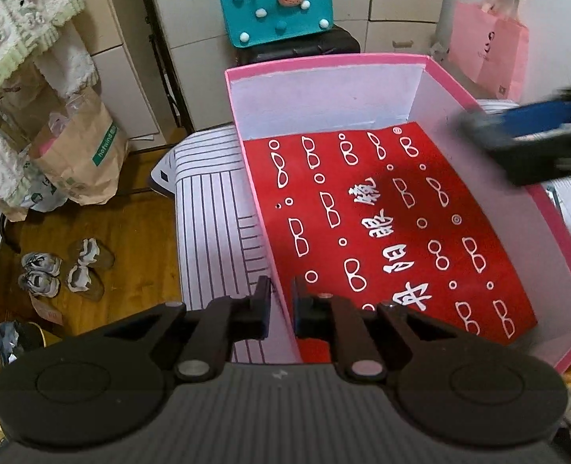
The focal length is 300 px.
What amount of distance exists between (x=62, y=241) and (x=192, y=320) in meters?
1.316

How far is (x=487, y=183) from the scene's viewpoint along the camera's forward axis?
0.218 meters

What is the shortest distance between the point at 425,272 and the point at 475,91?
0.994m

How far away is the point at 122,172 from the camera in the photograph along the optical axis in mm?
1143

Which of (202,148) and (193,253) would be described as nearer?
(193,253)

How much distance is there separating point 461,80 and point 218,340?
1.206 metres

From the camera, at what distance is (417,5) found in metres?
0.792

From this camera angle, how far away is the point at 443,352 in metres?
0.063

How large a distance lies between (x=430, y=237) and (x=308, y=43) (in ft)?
2.311

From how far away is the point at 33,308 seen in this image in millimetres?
699

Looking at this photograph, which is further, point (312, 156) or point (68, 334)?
point (68, 334)

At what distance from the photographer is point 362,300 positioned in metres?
0.214

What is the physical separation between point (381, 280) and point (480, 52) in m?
0.946

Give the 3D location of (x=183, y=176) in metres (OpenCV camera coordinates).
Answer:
(-0.107, -0.057, 0.291)

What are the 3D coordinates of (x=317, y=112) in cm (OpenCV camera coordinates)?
(3.2, -11.6, 27.1)

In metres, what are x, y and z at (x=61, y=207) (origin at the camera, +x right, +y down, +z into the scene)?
(-1.054, -0.101, 1.097)

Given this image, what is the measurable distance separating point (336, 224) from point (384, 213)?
4.5cm

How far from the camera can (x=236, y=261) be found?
243 mm

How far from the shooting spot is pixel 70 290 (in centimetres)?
89.7

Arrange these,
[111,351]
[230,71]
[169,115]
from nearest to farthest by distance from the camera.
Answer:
[111,351] → [230,71] → [169,115]

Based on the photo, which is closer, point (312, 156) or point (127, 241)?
point (312, 156)

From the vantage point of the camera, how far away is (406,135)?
28.8 centimetres

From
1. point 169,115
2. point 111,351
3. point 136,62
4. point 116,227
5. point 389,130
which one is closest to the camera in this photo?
point 111,351
